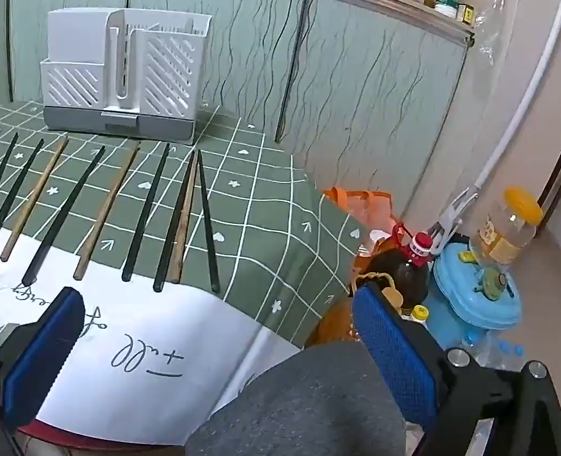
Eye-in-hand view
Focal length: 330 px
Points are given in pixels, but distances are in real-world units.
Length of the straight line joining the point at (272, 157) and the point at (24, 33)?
897 mm

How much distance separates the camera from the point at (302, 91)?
780 mm

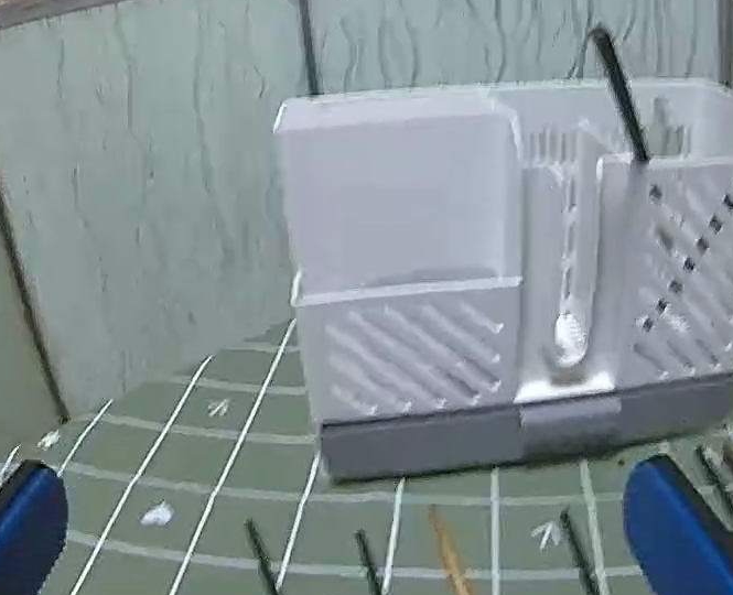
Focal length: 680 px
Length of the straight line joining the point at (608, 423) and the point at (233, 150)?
550 mm

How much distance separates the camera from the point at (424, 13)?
653 mm

